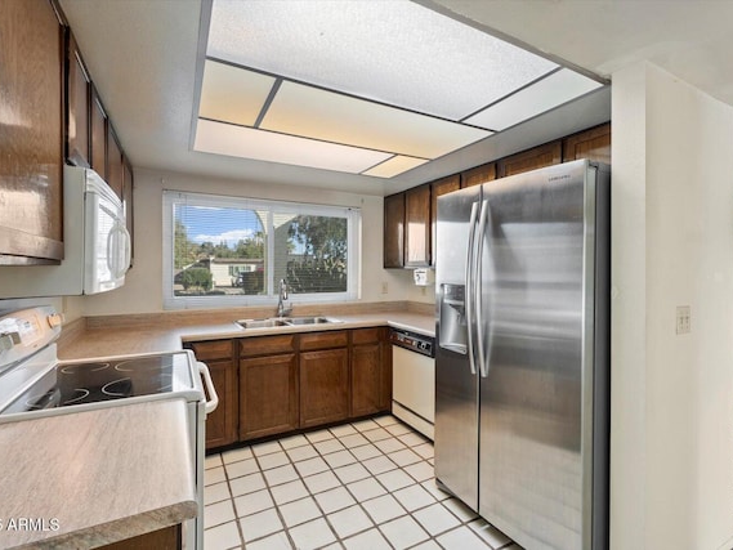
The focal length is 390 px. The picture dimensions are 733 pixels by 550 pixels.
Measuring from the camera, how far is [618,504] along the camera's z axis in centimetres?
154

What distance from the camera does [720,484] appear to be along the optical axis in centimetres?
180

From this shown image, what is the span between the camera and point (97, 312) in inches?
116

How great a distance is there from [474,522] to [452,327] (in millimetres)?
1012

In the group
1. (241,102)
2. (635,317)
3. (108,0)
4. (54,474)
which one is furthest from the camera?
(241,102)

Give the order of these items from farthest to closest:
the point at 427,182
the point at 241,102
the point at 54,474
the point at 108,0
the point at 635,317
1. the point at 427,182
2. the point at 241,102
3. the point at 635,317
4. the point at 108,0
5. the point at 54,474

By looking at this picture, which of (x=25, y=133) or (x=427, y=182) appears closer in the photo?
(x=25, y=133)

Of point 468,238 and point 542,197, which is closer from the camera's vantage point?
point 542,197

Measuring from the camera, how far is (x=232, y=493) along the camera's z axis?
2.29 metres

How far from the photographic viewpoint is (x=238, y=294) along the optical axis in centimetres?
354

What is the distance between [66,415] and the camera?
47.5 inches

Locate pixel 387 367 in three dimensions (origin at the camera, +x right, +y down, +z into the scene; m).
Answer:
(0.18, 0.81, 3.40)

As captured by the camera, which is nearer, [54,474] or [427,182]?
[54,474]

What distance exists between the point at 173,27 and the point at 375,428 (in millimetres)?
2900

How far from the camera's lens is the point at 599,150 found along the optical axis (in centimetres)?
203

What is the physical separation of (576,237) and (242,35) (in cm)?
141

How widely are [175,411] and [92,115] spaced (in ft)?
4.08

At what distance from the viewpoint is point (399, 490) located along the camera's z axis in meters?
2.30

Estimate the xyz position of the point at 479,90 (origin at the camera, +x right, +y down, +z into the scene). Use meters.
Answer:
(0.49, -0.79, 1.67)

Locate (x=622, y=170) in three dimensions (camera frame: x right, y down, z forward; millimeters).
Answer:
(1025, -416, 1527)

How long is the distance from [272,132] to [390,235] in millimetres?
2027

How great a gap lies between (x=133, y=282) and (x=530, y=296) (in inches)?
114

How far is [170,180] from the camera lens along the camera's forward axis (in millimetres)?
3218
